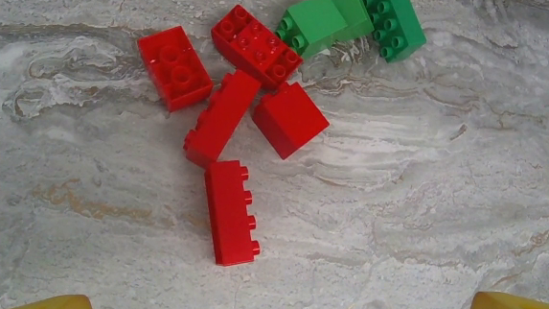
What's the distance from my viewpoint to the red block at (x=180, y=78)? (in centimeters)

24.9

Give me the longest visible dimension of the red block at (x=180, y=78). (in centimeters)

5.1

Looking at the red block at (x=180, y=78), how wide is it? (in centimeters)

3.4

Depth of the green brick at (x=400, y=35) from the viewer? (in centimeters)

30.2

